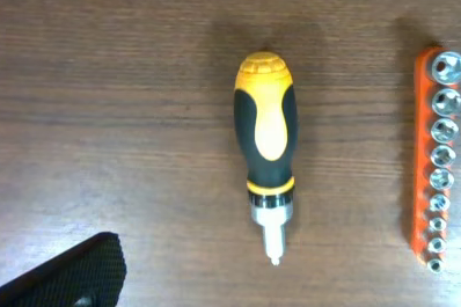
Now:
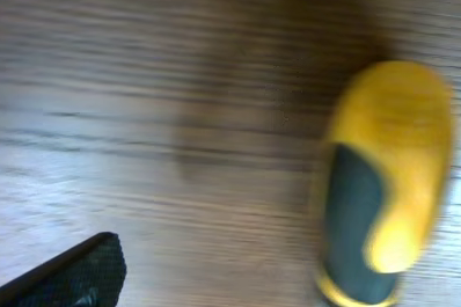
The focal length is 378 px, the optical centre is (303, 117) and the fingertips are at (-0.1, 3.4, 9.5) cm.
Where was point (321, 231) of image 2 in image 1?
[238, 144]
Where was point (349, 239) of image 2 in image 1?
[249, 140]
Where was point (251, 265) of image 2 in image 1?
[214, 197]
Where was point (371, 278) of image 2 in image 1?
[268, 167]
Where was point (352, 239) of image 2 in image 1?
[251, 141]
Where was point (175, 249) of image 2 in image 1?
[168, 188]
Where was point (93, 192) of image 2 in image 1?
[116, 151]
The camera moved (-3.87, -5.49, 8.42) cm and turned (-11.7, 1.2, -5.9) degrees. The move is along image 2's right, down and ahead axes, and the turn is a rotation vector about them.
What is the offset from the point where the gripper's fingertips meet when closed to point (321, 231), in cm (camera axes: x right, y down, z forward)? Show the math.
Match in image 1: (238, 144)
Lens distortion: small
Without the rotation = (238, 144) rotated by (11.7, -1.2, 5.9) degrees = (231, 59)
Disparity in y = 59 - 231 = -172 px
Pixels from centre = 59 - 117 = -58 px
Depth = (focal length × move down - pixels from centre × move ahead) / disparity = (378 × (-5.49) - (-58) × 8.42) / (-172) = (-2075.22 - (-488.36)) / (-172) = -1586.86 / (-172) = 9.2 cm
Right of the camera = (x - centre x) × depth / focal length = (321 - 303) × 9.2 / 378 = 0.4 cm
Down from the camera = (y - centre y) × depth / focal length = (231 - 117) × 9.2 / 378 = 2.8 cm
From the fingertips = (right, down, depth) - fingertips = (0.4, 2.8, 9.2) - (-0.1, 3.4, 9.5) = (0.5, -0.6, -0.3) cm
Between the fingers? yes
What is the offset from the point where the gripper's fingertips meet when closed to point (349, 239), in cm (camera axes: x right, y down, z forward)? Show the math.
Match in image 1: (249, 140)
Lens distortion: small
Without the rotation = (249, 140) rotated by (11.7, -1.2, 5.9) degrees = (242, 56)
Disparity in y = 56 - 239 = -183 px
Pixels from centre = 56 - 117 = -61 px
Depth = (focal length × move down - pixels from centre × move ahead) / disparity = (378 × (-5.49) - (-61) × 8.42) / (-183) = (-2075.22 - (-513.62)) / (-183) = -1561.6 / (-183) = 8.5 cm
Right of the camera = (x - centre x) × depth / focal length = (349 - 303) × 8.5 / 378 = 1.0 cm
Down from the camera = (y - centre y) × depth / focal length = (239 - 117) × 8.5 / 378 = 2.7 cm
From the fingertips = (right, down, depth) - fingertips = (1.0, 2.7, 8.5) - (-0.1, 3.4, 9.5) = (1.1, -0.7, -1.0) cm
Between the fingers? yes
